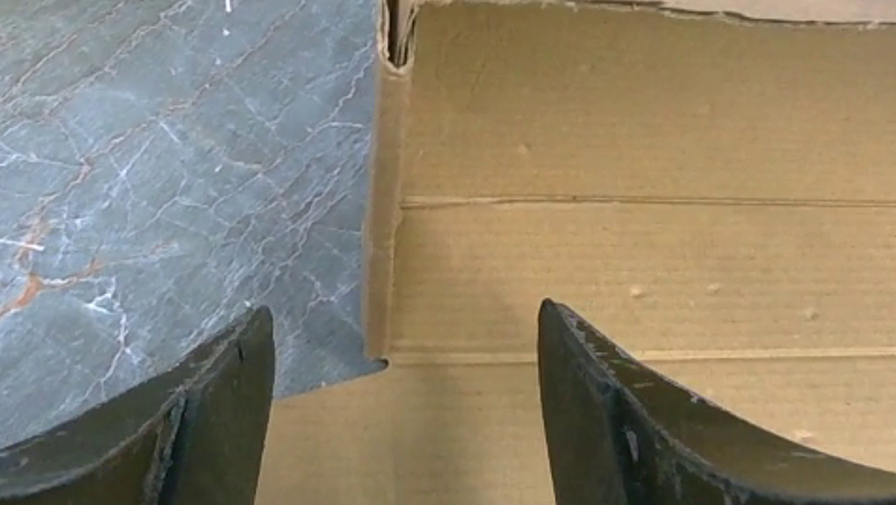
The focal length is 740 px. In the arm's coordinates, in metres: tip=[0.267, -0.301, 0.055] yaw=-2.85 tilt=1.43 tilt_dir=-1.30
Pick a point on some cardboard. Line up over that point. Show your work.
Cardboard: at (703, 130)
Spot straight below the gripper: (393, 401)
Error right in the picture ~ 0.078 m
Error up in the picture ~ 0.061 m
Picture right, in the arm's axes = (cos(yaw), sin(yaw)) = (cos(-2.85), sin(-2.85)) = (-0.958, -0.287)
Picture up, in the arm's axes = (-sin(yaw), cos(yaw)) = (0.287, -0.958)
Move = error right * picture right + error up * picture up = 0.078 * (-0.958, -0.287) + 0.061 * (0.287, -0.958) = (-0.057, -0.081) m
Goal = tip + move = (0.267, -0.301) + (-0.057, -0.081) = (0.210, -0.382) m
Length of the move = sqrt((-0.057)**2 + (-0.081)**2) = 0.099 m
Lined up before moving (within 0.02 m)? 0.099 >= 0.02, so no
